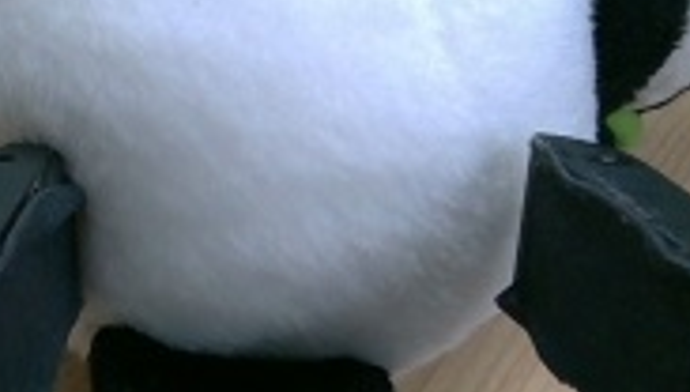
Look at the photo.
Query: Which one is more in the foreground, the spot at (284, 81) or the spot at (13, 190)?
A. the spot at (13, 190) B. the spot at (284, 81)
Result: A
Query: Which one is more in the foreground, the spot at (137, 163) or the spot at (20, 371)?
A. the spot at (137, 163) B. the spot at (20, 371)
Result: B
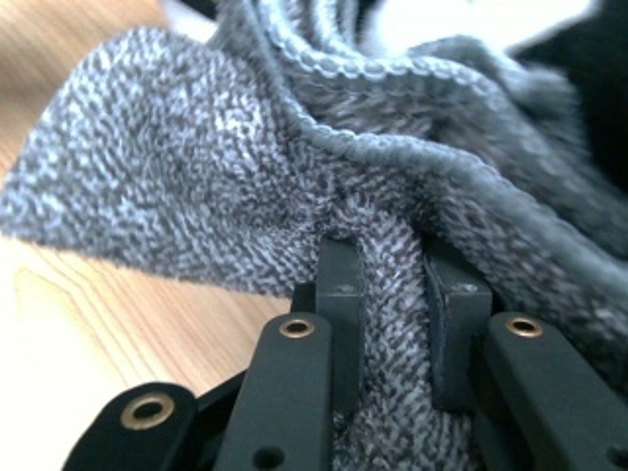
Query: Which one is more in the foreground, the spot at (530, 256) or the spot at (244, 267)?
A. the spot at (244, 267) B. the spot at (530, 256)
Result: B
